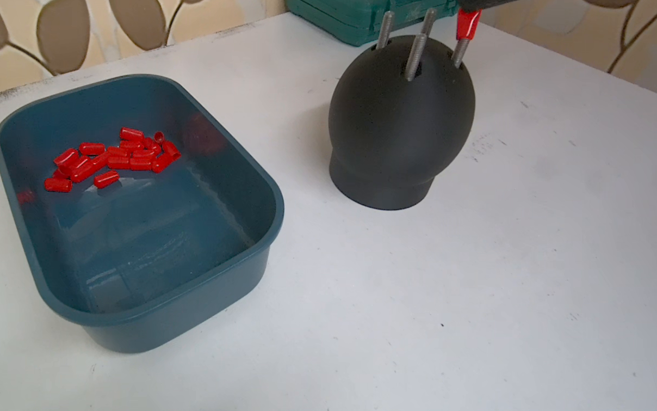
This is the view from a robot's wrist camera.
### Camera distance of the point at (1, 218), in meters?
0.275

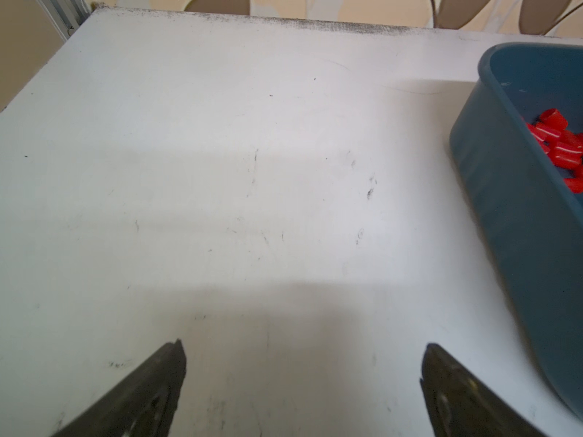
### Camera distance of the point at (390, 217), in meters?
0.175

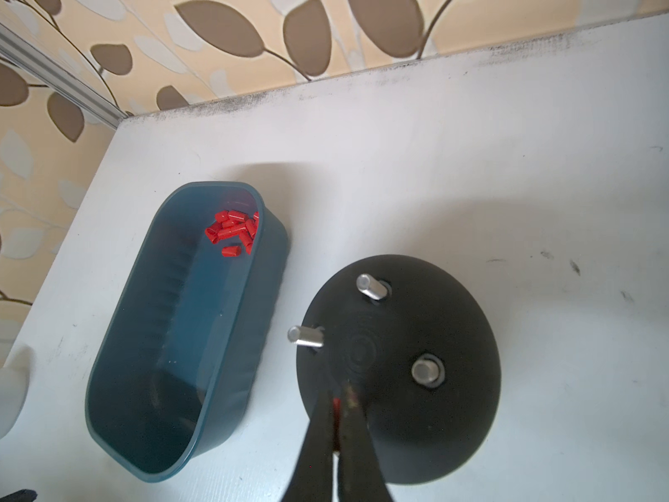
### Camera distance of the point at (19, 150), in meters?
0.525

